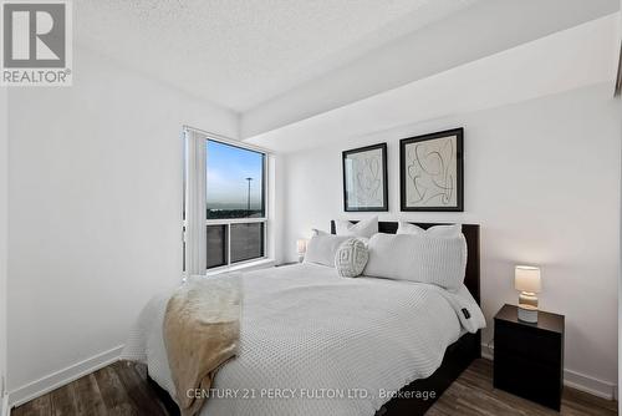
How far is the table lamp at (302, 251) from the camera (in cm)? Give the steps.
Edges: (302, 238), (302, 262)
True size: about 32.1 cm
Size in the image = 262 - 238 = 24 px
Focal length: about 270 px
Depth = focal length * true size / size in the image = 270 * 32.1 / 24 = 361.1 cm
